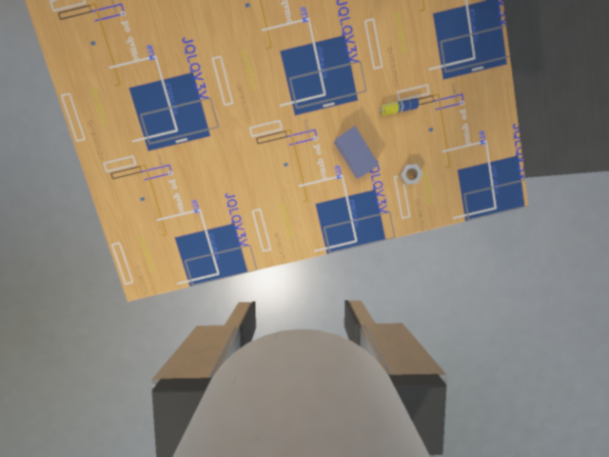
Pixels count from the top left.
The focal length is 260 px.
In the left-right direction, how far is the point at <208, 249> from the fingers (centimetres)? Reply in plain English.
Something like 13.3 centimeters left.

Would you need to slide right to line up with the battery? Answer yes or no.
Yes.

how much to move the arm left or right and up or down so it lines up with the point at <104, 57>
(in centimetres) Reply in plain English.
25.9 centimeters left and 25.8 centimeters up should do it.

